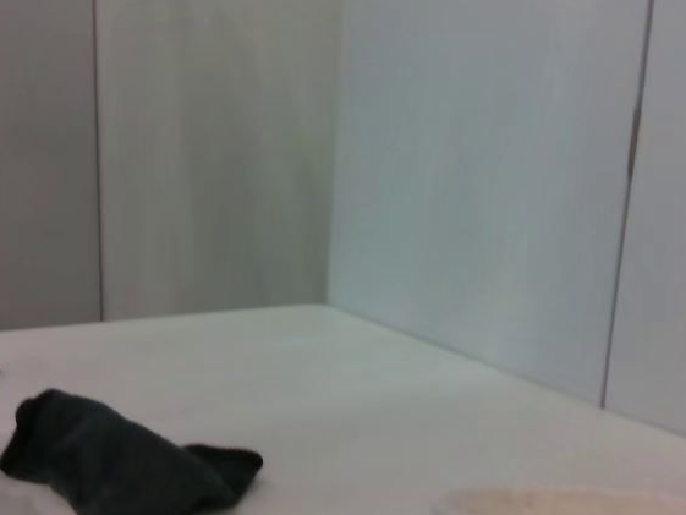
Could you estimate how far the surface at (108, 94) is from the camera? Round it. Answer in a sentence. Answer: The distance between the lens and the surface at (108, 94) is 142 cm.
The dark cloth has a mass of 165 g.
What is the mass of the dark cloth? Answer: The dark cloth has a mass of 165 g.
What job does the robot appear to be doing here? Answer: It may be about to handle the dark cloth lying on the white surface, though no action is visible yet.
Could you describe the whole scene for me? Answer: A crumpled dark cloth lies on a white surface at the lower left, and part of a pale, light-coloured object shows at the bottom right edge. Behind them, plain pale panels with dark seams meet at a corner.
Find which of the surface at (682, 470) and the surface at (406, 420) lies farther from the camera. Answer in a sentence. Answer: Ranking the surface at (682, 470) and the surface at (406, 420) by depth, the farther comes out as the surface at (406, 420).
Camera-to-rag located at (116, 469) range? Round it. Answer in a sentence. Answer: From the viewpoint of this photo, the rag located at (116, 469) is 35 cm away.
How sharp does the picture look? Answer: Somewhat soft and blurry
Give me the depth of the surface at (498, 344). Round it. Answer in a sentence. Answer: The surface at (498, 344) appears at a camera distance of 62 cm.
